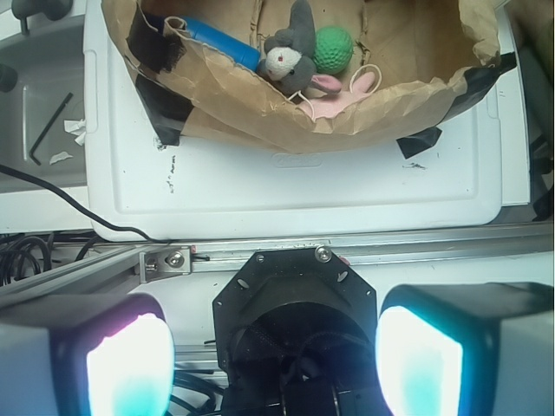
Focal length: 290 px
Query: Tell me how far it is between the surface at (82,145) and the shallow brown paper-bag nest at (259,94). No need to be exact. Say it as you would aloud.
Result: twenty-seven centimetres
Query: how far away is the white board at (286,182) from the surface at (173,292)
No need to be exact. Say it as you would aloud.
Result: seventeen centimetres
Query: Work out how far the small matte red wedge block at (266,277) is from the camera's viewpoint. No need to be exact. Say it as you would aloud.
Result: not found
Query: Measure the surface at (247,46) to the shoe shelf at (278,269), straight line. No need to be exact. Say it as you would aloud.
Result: not in this picture
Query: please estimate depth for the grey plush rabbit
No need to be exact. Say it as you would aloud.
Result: twenty-three centimetres
